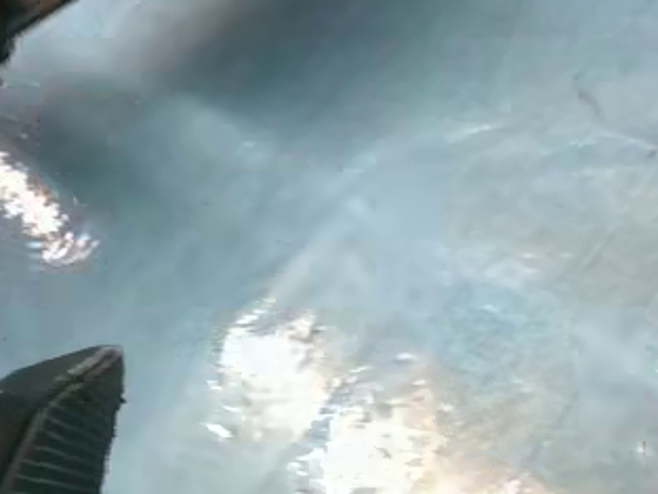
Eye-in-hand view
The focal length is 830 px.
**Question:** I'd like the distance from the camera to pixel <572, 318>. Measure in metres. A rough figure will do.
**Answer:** Approximately 0.15 m.

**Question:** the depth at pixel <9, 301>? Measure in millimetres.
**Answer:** It's 204 mm away.

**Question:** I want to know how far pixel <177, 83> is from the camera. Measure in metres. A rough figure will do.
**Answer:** It's about 0.22 m away.

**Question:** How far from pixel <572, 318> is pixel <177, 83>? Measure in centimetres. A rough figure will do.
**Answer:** They're about 13 cm apart.

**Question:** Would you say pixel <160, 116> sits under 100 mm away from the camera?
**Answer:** No

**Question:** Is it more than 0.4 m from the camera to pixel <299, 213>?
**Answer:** No

